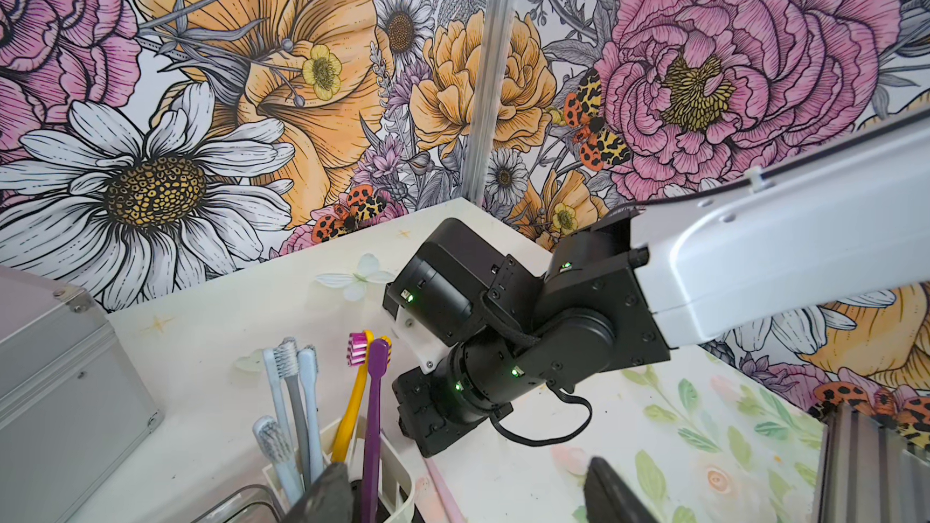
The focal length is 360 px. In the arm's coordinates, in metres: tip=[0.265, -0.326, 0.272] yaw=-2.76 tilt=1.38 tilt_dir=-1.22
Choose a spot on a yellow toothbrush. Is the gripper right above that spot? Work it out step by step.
Yellow toothbrush: at (352, 406)
Spot straight below the gripper: below the picture
Offset right in the picture ≈ -0.067 m
Offset up in the picture ≈ 0.111 m
Picture right, in the arm's axes = (cos(yaw), sin(yaw)) = (cos(-2.76), sin(-2.76)) = (-0.928, -0.372)
Picture up, in the arm's axes = (-sin(yaw), cos(yaw)) = (0.372, -0.928)
Move = offset right * picture right + offset up * picture up = -0.067 * (-0.928, -0.372) + 0.111 * (0.372, -0.928) = (0.103, -0.078) m
Goal = tip + move = (0.265, -0.326) + (0.103, -0.078) = (0.368, -0.404) m
Length of the move = sqrt(0.103^2 + (-0.078)^2) = 0.129 m
Lined up (within 0.02 m)? 0.129 >= 0.02, so no
